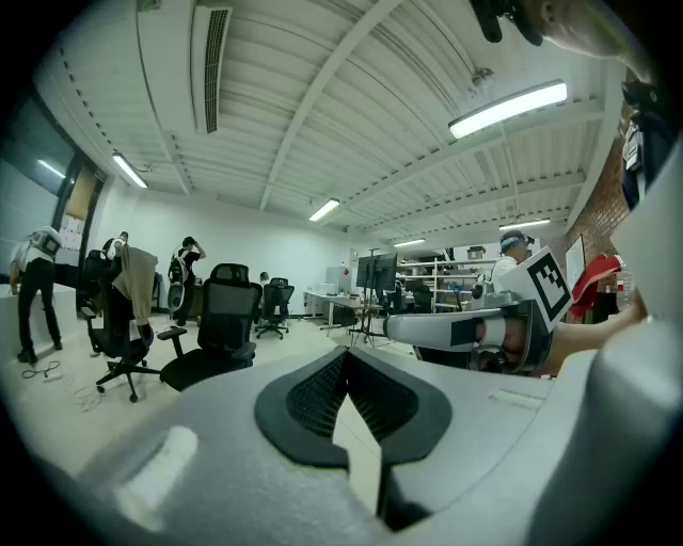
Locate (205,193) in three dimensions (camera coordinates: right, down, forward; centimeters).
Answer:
(-322.8, -174.3, 289.7)

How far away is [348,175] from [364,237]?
3.077 metres

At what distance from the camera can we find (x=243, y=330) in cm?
102.3

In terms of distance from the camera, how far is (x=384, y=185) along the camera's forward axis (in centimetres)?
255.6

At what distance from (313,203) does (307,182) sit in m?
0.413

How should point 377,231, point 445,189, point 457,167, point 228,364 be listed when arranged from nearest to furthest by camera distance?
point 228,364 → point 457,167 → point 445,189 → point 377,231

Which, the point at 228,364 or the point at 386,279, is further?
the point at 386,279

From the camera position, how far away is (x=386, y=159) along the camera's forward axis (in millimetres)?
2065

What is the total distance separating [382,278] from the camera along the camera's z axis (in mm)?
2940

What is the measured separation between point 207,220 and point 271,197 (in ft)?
5.205

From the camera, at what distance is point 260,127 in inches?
59.59

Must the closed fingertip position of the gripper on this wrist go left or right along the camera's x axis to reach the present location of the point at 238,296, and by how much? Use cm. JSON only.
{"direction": "left", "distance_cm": 80.3}

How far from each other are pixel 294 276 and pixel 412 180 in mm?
3418

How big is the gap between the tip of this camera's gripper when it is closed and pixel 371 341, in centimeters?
294.4

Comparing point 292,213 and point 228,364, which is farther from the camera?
point 292,213

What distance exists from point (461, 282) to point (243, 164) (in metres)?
5.864

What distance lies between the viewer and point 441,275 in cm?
426.6

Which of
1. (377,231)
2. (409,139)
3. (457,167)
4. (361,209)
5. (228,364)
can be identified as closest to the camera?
(228,364)

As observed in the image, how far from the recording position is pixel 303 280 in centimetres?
418.6

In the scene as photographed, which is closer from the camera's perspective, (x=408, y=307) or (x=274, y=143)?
(x=274, y=143)

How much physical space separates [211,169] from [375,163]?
2931 millimetres

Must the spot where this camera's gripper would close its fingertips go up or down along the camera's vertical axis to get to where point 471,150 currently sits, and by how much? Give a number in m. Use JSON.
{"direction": "up", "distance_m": 1.469}

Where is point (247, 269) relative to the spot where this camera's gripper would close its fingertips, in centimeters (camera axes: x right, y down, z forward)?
(-73.8, -3.9, 101.1)

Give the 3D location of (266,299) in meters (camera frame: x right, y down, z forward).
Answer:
(-1.250, 0.521, 2.457)

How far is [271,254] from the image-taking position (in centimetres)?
376.9

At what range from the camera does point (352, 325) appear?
382.6cm

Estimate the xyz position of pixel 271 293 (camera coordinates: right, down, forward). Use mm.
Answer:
(-1145, 427, 2446)
